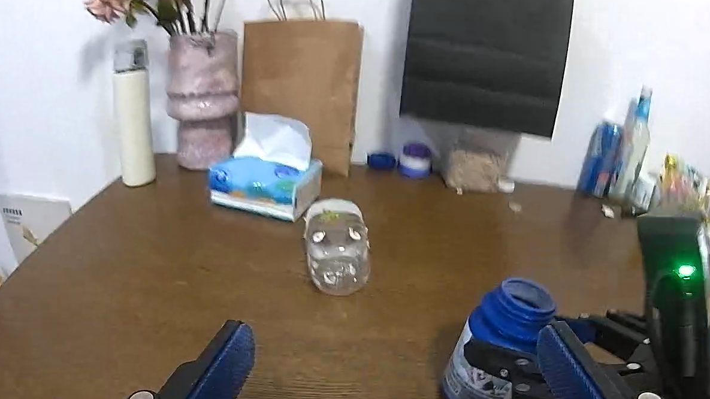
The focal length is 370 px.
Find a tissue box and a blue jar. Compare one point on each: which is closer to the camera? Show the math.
Tissue box: pixel (259, 187), depth: about 44.9 cm
Blue jar: pixel (511, 314), depth: about 21.4 cm
Compare the depths: 21.4 < 44.9
Closer to the camera: blue jar
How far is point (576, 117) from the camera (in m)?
0.685
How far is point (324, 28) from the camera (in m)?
0.539
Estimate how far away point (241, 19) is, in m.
0.556
